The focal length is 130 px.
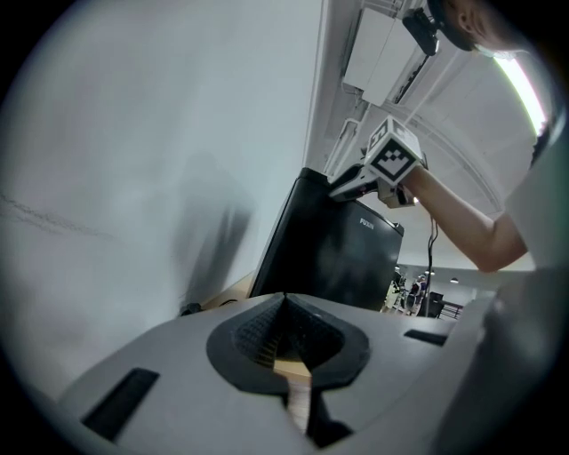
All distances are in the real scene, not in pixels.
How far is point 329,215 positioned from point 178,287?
0.425 metres

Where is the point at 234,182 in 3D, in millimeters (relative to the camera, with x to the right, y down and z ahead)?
(-154, -140, 389)

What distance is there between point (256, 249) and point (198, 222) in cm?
70.0

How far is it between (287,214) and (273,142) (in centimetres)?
44.4

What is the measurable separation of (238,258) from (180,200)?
0.496 m

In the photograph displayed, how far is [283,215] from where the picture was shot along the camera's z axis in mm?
324

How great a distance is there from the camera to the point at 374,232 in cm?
34.9

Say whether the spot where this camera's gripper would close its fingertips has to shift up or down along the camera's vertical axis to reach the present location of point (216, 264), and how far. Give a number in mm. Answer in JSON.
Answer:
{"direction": "down", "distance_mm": 80}

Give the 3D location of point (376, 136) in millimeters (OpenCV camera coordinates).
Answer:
(156, -155, 174)

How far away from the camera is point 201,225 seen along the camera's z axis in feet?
1.011

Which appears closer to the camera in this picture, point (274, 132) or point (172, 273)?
point (172, 273)

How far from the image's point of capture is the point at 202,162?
0.777 feet

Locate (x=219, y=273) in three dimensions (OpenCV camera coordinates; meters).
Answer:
(-0.258, 0.182, 0.488)

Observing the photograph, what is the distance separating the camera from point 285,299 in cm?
10.2

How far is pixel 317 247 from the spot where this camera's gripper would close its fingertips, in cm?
22.2

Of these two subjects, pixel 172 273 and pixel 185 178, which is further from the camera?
pixel 172 273

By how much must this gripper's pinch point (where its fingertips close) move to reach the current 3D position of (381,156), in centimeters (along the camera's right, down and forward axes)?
(13.6, -15.8, 4.9)

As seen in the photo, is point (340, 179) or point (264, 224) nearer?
point (340, 179)

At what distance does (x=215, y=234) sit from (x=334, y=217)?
34.7cm

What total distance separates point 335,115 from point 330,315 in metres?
3.054

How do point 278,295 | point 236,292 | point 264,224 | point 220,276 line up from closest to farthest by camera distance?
point 278,295 < point 220,276 < point 236,292 < point 264,224

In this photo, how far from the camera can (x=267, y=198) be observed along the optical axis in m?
0.811

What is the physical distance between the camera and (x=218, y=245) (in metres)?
0.423

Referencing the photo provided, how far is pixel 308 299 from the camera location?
0.097 metres

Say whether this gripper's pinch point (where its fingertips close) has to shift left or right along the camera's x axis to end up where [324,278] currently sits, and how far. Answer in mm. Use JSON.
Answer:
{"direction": "right", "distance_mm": 92}

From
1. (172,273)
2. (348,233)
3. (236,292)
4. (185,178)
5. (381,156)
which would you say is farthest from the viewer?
(236,292)

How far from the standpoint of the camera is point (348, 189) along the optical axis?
0.249 meters
